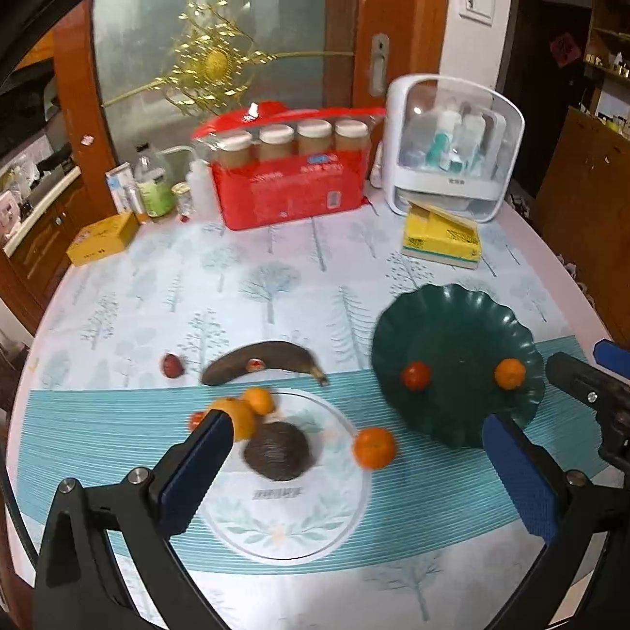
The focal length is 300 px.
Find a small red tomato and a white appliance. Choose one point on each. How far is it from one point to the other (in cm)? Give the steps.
Small red tomato: pixel (417, 377), depth: about 32.8 cm
White appliance: pixel (451, 134), depth: about 48.7 cm
Difference in the image plane: about 46.5 cm
Depth difference = 48.7 - 32.8 = 15.9 cm
Total distance = sqrt(difference in the image plane^2 + depth difference^2) = sqrt(46.5^2 + 15.9^2) = 49.1 cm
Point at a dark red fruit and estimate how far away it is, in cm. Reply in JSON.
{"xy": [171, 364], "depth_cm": 32.4}
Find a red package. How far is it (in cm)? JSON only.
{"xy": [263, 191], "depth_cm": 45.8}
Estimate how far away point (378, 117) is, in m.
0.43
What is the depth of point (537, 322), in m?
0.42
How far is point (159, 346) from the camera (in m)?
0.36
